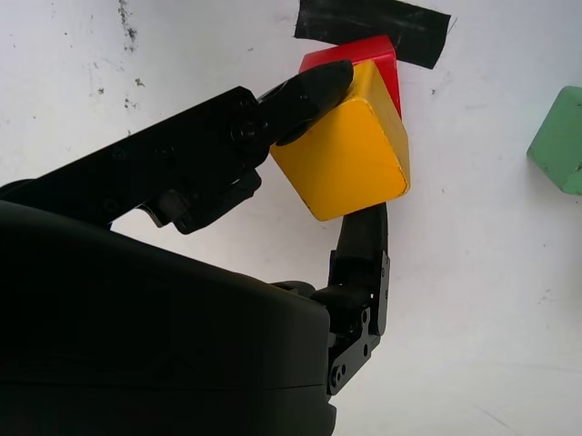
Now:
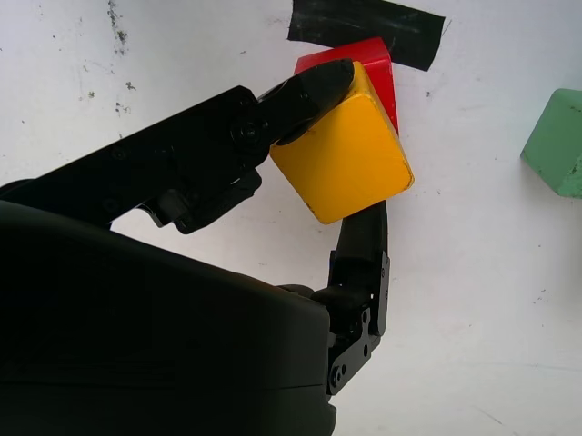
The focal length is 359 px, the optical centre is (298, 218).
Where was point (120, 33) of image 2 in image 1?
[130, 30]
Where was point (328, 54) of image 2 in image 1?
[334, 52]
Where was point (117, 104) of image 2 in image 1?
[126, 101]
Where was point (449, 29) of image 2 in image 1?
[455, 27]
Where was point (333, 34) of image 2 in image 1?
[339, 31]
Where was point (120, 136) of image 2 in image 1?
[128, 133]
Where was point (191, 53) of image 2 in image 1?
[199, 50]
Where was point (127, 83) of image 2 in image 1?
[136, 79]
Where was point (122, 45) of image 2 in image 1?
[132, 43]
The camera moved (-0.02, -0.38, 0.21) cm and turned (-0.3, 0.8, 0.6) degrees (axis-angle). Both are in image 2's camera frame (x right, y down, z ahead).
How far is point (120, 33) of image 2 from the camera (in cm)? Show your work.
In image 1: (130, 30)
Lens distortion: small
Without the rotation = (130, 30) rotated by (0.3, -0.8, -0.6) degrees = (121, 28)
Shift in y = 28 - 33 = -5 px, too small to triangulate
Estimated depth: about 21.9 cm
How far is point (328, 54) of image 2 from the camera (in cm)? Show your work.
In image 1: (334, 52)
Lens distortion: small
Without the rotation = (334, 52) rotated by (0.3, -0.8, -0.6) degrees = (327, 50)
Shift in y = 50 - 54 = -4 px, too small to triangulate
Estimated depth: about 20.2 cm
